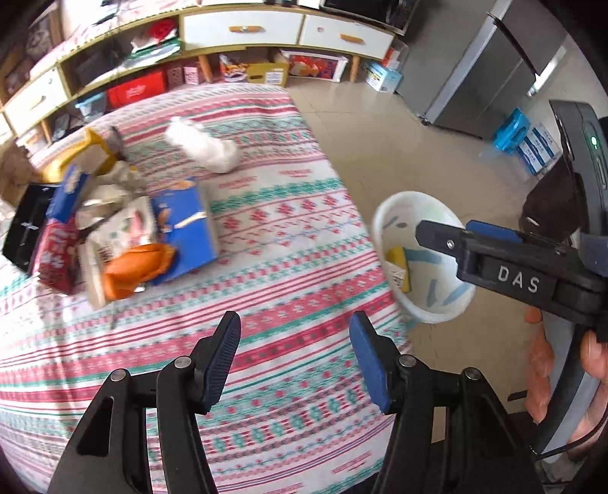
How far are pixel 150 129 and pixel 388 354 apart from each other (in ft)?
1.20

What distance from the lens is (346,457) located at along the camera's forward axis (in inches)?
6.51

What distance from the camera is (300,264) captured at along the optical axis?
0.24 metres

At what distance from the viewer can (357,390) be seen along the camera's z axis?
0.20 m

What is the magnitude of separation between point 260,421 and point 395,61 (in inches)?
65.47

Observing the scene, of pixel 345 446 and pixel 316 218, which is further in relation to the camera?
pixel 316 218

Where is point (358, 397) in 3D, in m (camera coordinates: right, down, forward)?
(0.052, 0.139, 0.195)

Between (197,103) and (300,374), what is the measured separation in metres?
0.38

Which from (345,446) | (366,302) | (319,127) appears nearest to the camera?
(345,446)

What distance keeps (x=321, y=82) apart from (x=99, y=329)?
4.258 ft

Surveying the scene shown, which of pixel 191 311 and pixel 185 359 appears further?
pixel 191 311

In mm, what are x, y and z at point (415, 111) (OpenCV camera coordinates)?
(654, -796, 1175)

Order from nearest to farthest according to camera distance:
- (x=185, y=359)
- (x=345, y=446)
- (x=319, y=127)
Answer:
(x=185, y=359)
(x=345, y=446)
(x=319, y=127)

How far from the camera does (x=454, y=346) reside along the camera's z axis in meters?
0.62

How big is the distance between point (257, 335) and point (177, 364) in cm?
14.1

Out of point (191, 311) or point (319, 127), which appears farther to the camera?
point (319, 127)

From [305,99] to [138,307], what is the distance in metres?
1.02

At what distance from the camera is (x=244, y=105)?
325 millimetres

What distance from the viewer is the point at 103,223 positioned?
184 mm

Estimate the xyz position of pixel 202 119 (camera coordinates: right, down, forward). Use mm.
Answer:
(-139, -180, 291)

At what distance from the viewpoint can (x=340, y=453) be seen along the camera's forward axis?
0.546 ft

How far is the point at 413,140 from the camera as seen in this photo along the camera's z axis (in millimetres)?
1012

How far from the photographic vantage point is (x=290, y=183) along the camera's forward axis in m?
0.28
